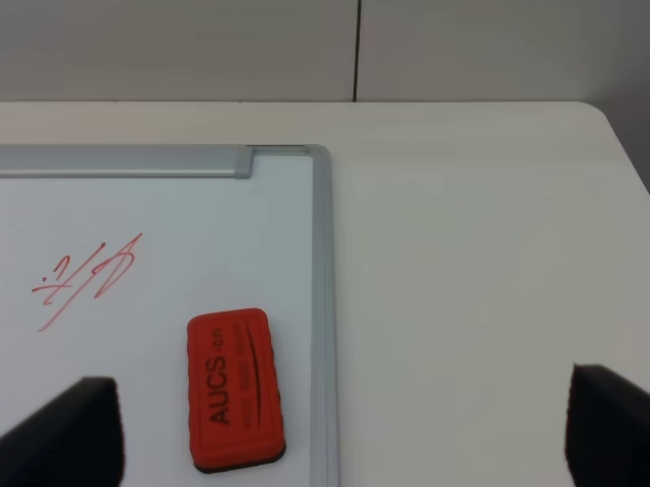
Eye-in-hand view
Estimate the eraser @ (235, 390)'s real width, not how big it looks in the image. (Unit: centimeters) ~5.4 cm.
